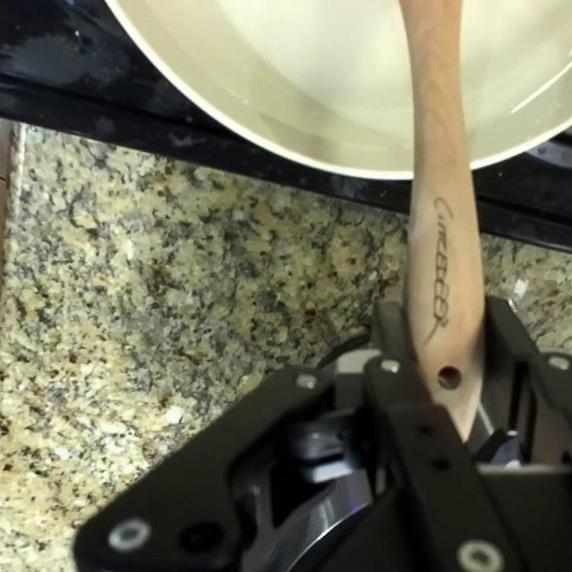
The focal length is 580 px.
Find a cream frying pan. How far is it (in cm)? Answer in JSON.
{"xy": [292, 66], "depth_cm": 29.5}
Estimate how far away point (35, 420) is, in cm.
44.6
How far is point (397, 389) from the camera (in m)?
0.12
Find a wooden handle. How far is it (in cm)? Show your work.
Location: (444, 288)
Opposite edges: (410, 220), (477, 218)
Span in the image = √((477 - 410)² + (220 - 218)²) = 67 px
Real span ≈ 1.9 cm
Depth = focal length · real span / span in the image = 580 · 1.9 / 67 = 16.4 cm
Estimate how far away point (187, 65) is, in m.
0.26
